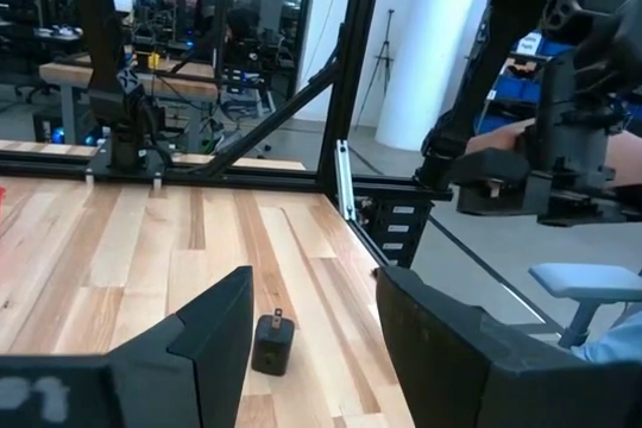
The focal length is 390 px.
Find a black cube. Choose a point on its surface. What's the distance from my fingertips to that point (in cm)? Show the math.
Where the fingertips would meet: pixel (318, 285), depth ≈ 11.0 cm
Black cube: pixel (274, 345), depth ≈ 32.0 cm
Ahead = object depth - fingertip depth = 32.0 - 11.0 = 21.0 cm
Right of the fingertips ≈ -1.8 cm
Down from the fingertips ≈ 8.6 cm
Distance = √(ahead² + right² + down²) = √(21.0² + (-1.8)² + 8.6²) = 22.8 cm
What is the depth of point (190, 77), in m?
1.971
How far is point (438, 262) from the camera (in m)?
2.294
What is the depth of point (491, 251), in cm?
251.6
